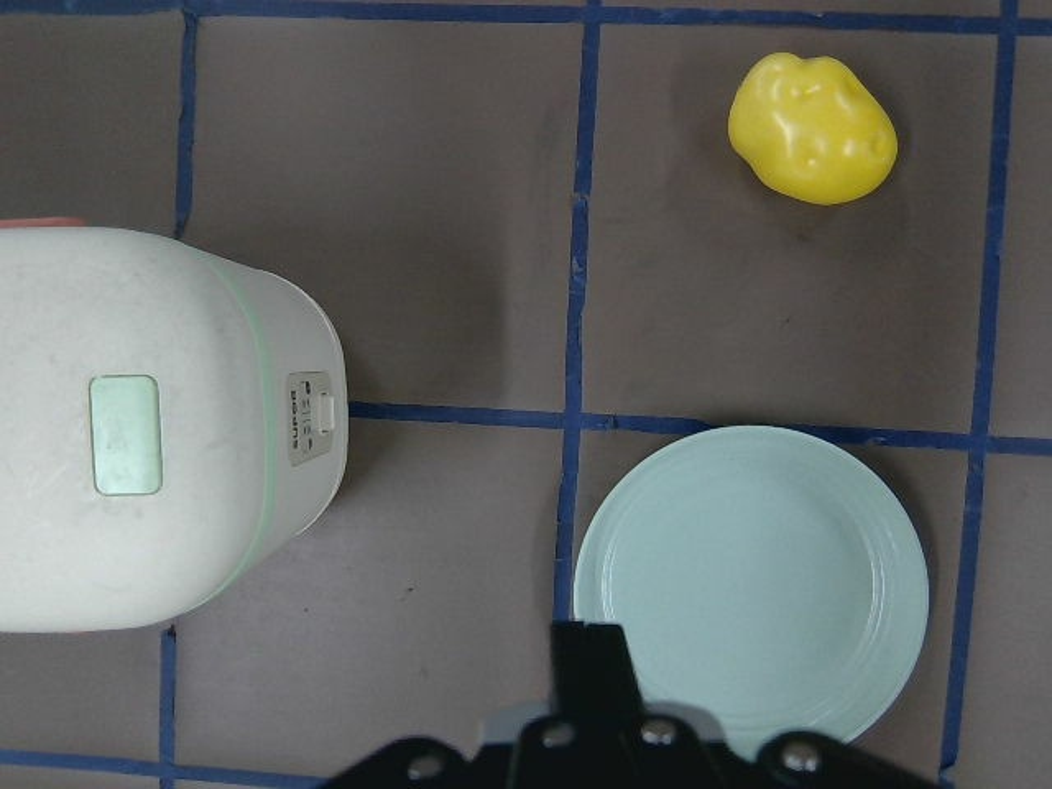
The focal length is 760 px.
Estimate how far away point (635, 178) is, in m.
0.452
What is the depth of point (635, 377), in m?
0.459
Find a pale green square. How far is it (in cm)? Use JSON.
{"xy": [125, 434], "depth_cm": 28.6}
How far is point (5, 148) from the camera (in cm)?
47.4
